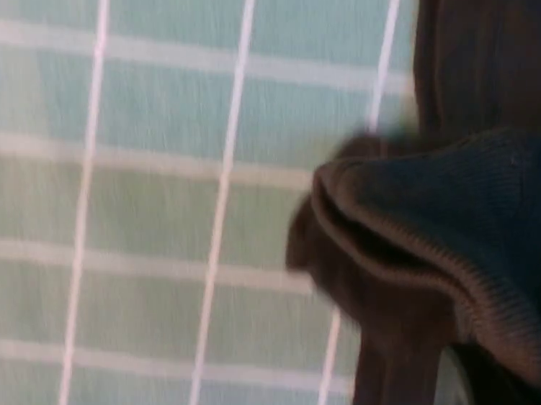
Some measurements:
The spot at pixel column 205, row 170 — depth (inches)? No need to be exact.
9 inches
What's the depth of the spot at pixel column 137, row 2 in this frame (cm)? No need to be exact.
22 centimeters
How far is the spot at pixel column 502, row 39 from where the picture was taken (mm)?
220 millimeters
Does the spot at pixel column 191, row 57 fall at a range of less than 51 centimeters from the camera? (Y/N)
Y
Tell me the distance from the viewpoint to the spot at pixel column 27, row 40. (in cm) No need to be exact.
22 centimeters
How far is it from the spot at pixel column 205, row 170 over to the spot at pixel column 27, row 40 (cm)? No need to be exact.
7 centimeters
